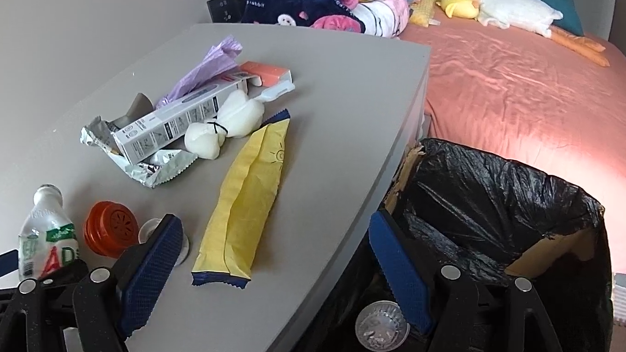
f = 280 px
If the purple bag seen at <202, 72> swapped spots with whatever lies at the centre of the frame, would the purple bag seen at <202, 72> head left or right? Format: JSON
Answer:
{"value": "right"}
Is the pixel column number of the black-lined bin seen at <506, 215> lower than that of the image's centre column? Format: JSON
Answer:
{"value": "no"}
